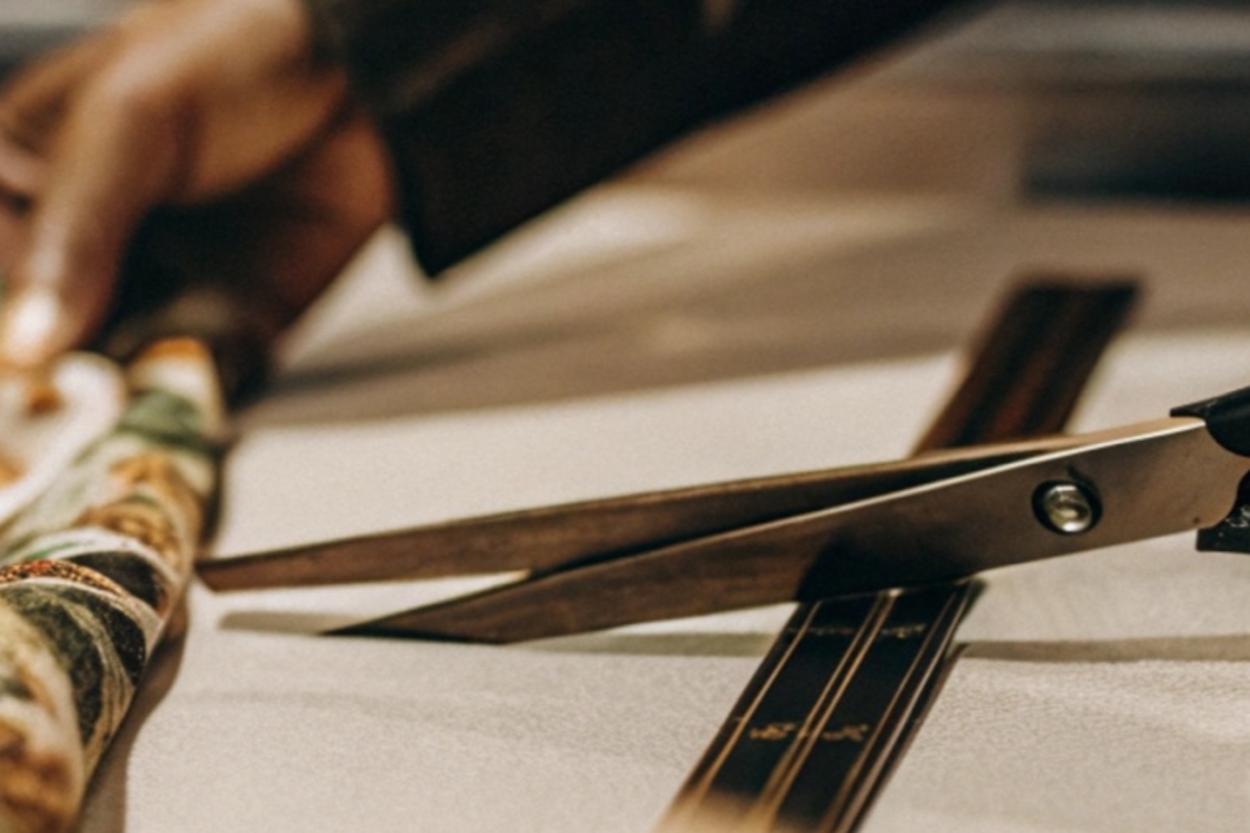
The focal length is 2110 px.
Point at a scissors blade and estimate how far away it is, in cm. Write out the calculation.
Position in the image: (870, 537)
Endpoints: (351, 626), (1247, 466)
Size in the image = sqrt((1247 - 351)**2 + (626 - 466)**2) = 910 px
Real size ~ 13.3 cm
Distance from the camera = focal length * real size / size in the image = 2110 * 13.3 / 910 = 30.8 cm
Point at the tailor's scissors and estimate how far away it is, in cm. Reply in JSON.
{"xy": [1048, 477], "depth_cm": 29.7}
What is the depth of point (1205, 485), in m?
0.289
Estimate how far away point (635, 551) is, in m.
0.316
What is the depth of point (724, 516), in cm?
31.4
